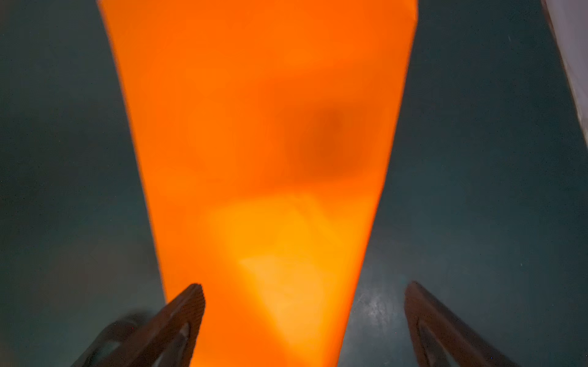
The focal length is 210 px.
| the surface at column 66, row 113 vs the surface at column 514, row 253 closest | The surface at column 514, row 253 |
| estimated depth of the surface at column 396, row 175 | 22.2 cm |
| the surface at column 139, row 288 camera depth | 23.2 cm |
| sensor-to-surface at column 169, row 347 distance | 7.1 cm |
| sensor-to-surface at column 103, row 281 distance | 23.5 cm |
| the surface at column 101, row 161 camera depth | 24.3 cm |
